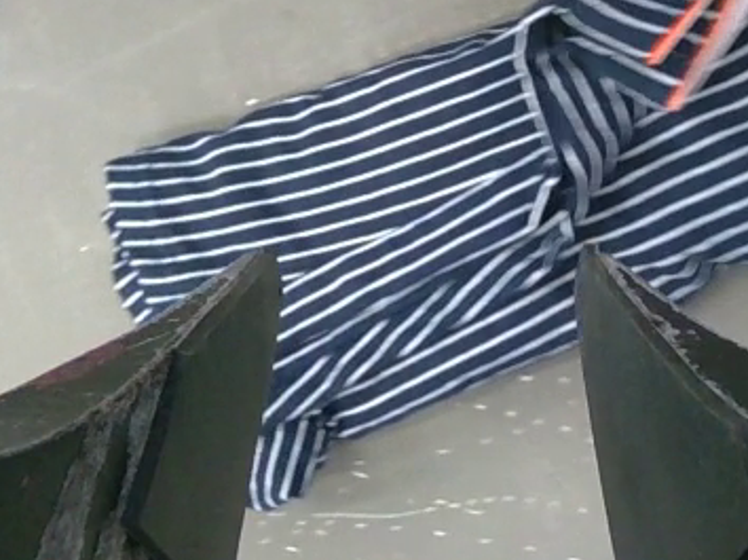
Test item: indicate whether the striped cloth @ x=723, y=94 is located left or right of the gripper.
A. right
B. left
A
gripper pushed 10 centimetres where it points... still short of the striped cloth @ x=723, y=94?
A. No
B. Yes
A
